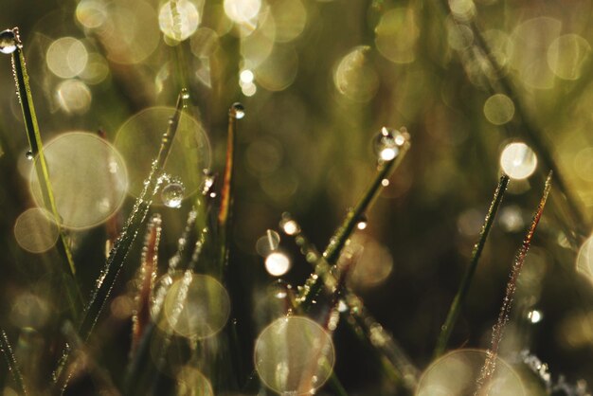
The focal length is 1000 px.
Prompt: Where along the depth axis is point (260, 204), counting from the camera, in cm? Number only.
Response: 15.7

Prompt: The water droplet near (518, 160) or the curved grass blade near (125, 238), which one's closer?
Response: curved grass blade

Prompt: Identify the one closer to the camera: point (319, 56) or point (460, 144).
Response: point (460, 144)

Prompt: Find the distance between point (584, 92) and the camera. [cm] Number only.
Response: 17.6

